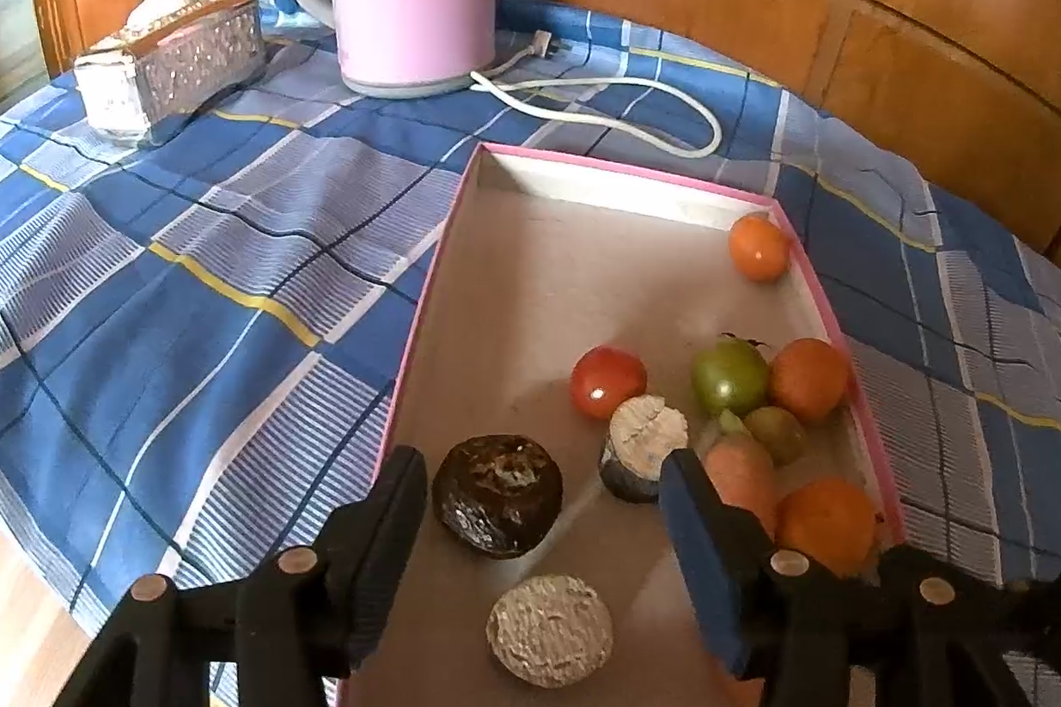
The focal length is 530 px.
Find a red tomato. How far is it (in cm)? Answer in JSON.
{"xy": [605, 377], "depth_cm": 19.5}
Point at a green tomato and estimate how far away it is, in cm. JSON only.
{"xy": [728, 373], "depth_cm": 19.9}
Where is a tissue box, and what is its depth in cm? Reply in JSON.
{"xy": [142, 82], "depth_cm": 30.6}
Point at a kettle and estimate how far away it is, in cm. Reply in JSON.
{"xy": [409, 4], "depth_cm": 35.3}
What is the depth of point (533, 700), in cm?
13.0
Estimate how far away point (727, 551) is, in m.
0.08
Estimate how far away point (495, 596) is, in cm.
15.2
